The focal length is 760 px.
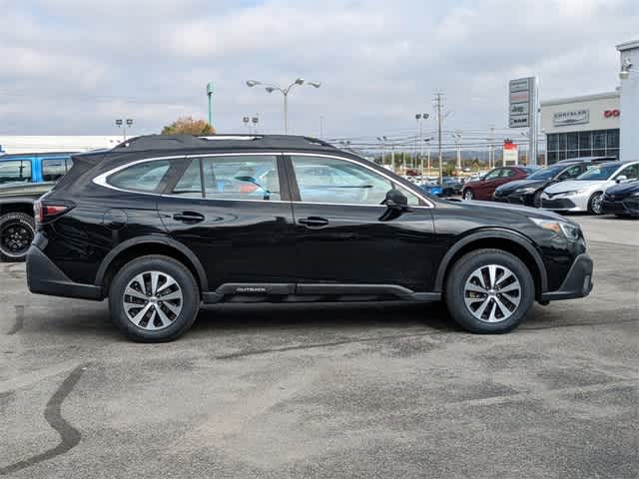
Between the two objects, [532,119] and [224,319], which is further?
[532,119]

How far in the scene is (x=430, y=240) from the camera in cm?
642

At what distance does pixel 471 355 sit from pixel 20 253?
8706mm

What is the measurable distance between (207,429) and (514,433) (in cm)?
171

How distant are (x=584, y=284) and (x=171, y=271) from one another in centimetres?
357

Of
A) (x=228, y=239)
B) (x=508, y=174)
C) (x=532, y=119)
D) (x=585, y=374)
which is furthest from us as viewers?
(x=532, y=119)

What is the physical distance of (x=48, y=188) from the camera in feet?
39.5

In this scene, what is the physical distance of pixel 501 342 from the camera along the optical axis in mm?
6242

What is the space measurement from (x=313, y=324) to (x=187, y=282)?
1.36m

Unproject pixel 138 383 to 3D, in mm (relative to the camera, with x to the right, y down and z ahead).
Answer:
(-1240, 987, 5176)

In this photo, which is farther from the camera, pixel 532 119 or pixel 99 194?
pixel 532 119

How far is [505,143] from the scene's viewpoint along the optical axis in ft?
254

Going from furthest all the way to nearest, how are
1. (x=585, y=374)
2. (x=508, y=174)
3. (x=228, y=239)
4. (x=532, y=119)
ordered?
(x=532, y=119) > (x=508, y=174) > (x=228, y=239) > (x=585, y=374)

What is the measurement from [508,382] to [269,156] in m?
2.78

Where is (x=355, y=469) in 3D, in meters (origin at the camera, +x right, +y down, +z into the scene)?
(0.18, 1.13, 3.70)

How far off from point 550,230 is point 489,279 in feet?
2.32

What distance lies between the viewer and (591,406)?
459 cm

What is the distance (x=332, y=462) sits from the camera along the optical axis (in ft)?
12.4

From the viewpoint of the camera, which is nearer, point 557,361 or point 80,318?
point 557,361

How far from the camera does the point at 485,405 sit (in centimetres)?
463

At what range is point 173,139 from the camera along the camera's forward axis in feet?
22.1

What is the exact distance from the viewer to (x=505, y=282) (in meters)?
6.49

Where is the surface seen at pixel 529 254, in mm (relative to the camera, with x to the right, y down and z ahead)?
(1823, 134, 6562)
